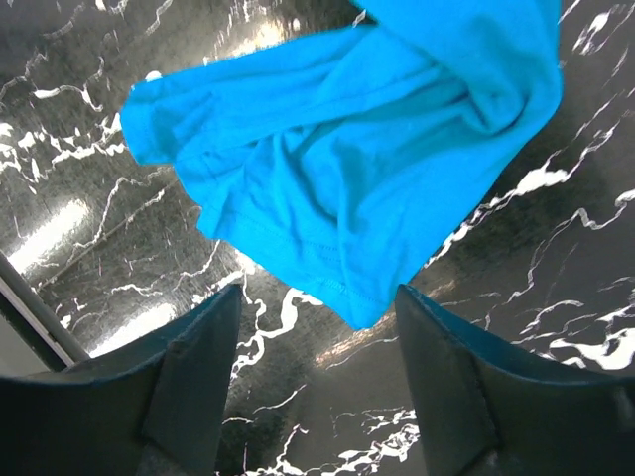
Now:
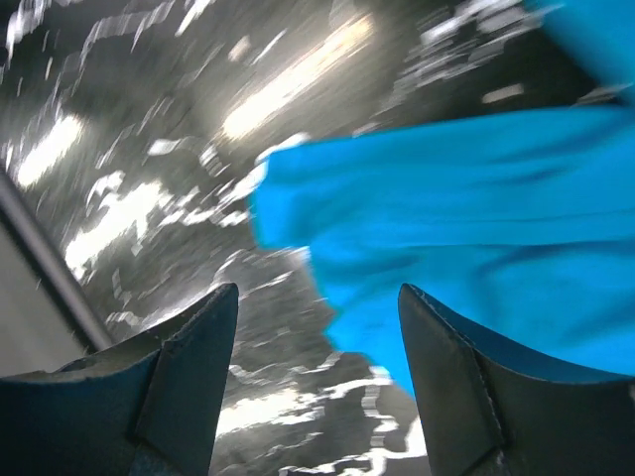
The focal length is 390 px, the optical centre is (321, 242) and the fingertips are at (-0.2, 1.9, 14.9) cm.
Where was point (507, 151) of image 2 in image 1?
[303, 62]
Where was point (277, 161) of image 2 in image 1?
[142, 91]
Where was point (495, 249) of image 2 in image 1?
[301, 133]
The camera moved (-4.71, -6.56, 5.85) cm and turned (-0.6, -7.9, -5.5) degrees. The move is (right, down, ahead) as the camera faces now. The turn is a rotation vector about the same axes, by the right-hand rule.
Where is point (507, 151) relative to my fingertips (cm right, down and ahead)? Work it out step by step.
Same point in image 1: (303, 62)
Lens distortion: small
Without the rotation = (303, 62) rotated by (0.6, 7.9, 5.5) degrees = (375, 58)
Parallax in x = 375 - 507 = -132 px
Pixels from centre = 375 - 321 = 54 px
Depth = (focal length · move right - pixels from centre · move ahead) / parallax = (390 · (-4.71) - 54 · 5.85) / (-132) = (-1836.9 - 315.9) / (-132) = -2152.8 / (-132) = 16.3 cm
Right of the camera = (x - centre x) · depth / focal length = (507 - 321) · 16.3 / 390 = 7.8 cm
Down from the camera = (y - centre y) · depth / focal length = (151 - 242) · 16.3 / 390 = -3.8 cm
From the fingertips = (right, down, depth) - fingertips = (7.8, -3.8, 16.3) - (-0.2, 1.9, 14.9) = (8.0, -5.7, 1.4) cm
If I closed now, would that point be between the fingertips? no
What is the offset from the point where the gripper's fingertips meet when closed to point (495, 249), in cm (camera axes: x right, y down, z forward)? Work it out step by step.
Same point in image 1: (301, 133)
Lens distortion: small
Without the rotation = (301, 133) rotated by (0.6, 7.9, 5.5) degrees = (366, 129)
Parallax in x = 366 - 495 = -129 px
Pixels from centre = 366 - 321 = 45 px
Depth = (focal length · move right - pixels from centre · move ahead) / parallax = (390 · (-4.71) - 45 · 5.85) / (-129) = (-1836.9 - 263.25) / (-129) = -2100.15 / (-129) = 16.3 cm
Right of the camera = (x - centre x) · depth / focal length = (495 - 321) · 16.3 / 390 = 7.3 cm
Down from the camera = (y - centre y) · depth / focal length = (249 - 242) · 16.3 / 390 = 0.3 cm
From the fingertips = (right, down, depth) - fingertips = (7.3, 0.3, 16.3) - (-0.2, 1.9, 14.9) = (7.5, -1.6, 1.4) cm
If I closed now, would that point be between the fingertips? no
